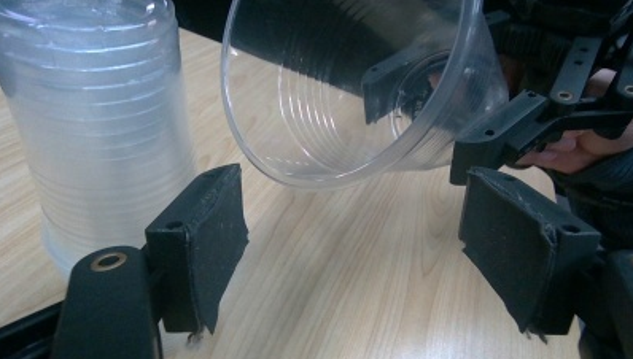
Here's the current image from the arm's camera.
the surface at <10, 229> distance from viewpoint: 9.6 in
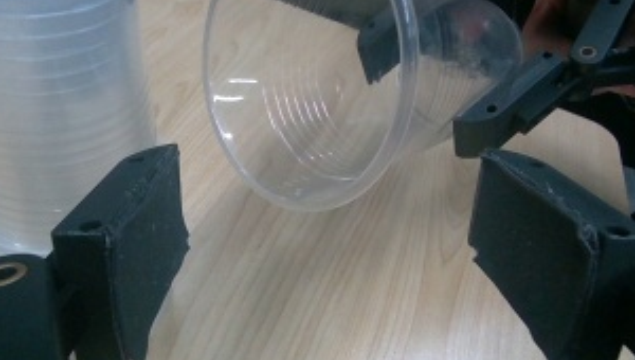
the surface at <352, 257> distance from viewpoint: 10.8 in
